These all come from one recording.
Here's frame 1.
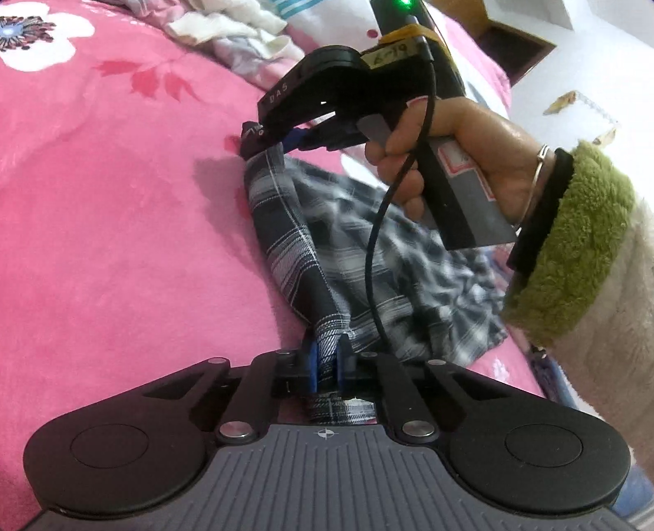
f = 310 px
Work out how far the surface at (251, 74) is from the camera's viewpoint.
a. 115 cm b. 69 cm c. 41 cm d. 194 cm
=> c
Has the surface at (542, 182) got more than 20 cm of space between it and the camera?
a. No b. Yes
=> a
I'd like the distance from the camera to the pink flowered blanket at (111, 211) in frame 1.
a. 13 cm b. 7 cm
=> a
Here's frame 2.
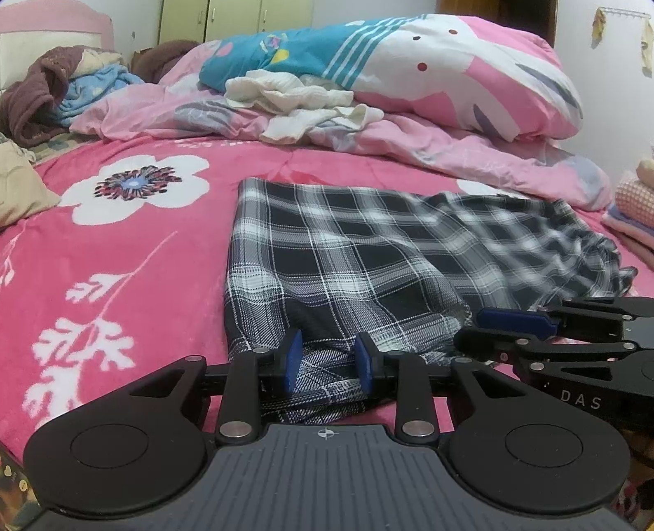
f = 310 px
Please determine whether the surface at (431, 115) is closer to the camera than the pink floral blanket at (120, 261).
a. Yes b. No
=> b
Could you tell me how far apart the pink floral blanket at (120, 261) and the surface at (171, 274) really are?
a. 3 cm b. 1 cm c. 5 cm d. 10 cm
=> c
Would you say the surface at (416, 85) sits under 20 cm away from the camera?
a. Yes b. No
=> b
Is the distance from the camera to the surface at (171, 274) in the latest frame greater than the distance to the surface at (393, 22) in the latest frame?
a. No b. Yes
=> a
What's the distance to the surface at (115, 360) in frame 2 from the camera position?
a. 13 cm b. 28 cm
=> a
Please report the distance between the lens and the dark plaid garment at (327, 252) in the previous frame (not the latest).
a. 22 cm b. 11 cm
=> a
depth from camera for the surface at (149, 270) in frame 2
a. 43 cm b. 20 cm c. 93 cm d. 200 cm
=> b
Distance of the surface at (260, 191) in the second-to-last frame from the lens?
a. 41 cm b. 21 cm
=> b
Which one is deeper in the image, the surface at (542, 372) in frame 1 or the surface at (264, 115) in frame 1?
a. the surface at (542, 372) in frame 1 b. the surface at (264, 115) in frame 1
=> a
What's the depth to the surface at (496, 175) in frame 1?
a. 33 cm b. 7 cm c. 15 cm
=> c
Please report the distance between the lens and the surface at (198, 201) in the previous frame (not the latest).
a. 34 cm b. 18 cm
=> b
